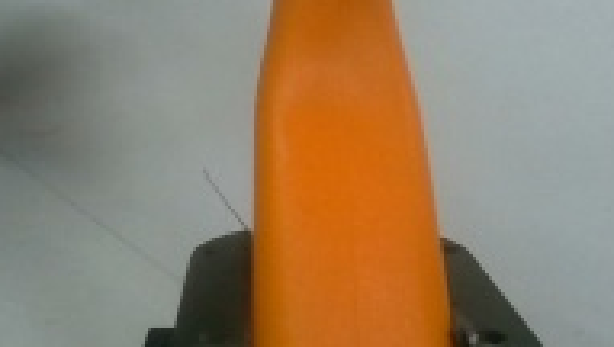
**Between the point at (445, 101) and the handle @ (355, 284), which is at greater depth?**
The point at (445, 101) is further.

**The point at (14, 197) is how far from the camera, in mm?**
Approximately 290mm.

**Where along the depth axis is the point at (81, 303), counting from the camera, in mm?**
The point at (81, 303) sits about 242mm away.

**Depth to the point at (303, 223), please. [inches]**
Estimated at 3.3in.

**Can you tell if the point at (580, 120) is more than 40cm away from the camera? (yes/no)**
No.

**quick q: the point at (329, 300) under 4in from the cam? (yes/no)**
Yes.

